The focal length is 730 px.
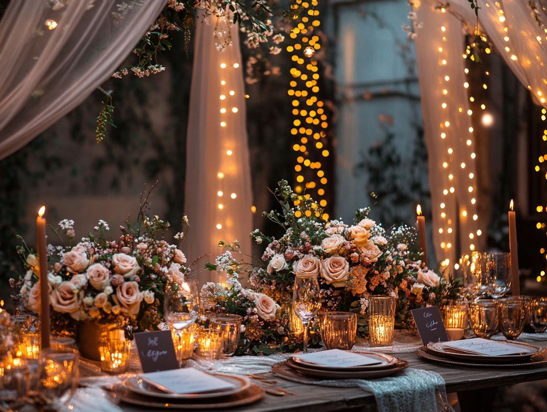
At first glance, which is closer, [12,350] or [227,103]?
[12,350]

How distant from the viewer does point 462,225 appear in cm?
350

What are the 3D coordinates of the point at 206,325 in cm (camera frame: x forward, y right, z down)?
(210, -19, 34)

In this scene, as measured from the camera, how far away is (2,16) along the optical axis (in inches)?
83.9

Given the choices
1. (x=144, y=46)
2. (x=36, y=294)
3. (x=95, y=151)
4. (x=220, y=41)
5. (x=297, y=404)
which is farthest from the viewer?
(x=95, y=151)

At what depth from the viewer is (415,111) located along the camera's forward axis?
4568 millimetres

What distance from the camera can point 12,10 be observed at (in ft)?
6.46

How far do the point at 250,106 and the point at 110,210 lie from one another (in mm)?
1135

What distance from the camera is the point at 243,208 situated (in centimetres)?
374

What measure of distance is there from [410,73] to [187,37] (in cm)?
228

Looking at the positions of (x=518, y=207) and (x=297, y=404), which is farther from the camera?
(x=518, y=207)

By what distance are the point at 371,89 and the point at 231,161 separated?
4.29 ft

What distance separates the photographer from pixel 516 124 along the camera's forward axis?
4.41m

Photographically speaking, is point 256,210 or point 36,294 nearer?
point 36,294

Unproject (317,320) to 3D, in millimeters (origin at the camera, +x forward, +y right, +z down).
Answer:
(2136, 128, 335)

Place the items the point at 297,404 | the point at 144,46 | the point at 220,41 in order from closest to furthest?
the point at 297,404 → the point at 144,46 → the point at 220,41

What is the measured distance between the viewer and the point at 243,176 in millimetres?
3787

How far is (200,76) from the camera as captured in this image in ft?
12.4

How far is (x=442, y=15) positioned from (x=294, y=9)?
2.80ft

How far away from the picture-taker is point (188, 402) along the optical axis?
1.50 metres

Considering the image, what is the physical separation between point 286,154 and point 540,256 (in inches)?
68.1

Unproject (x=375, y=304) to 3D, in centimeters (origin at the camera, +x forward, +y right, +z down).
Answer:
(212, 29, 29)

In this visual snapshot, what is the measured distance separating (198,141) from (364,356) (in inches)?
84.0
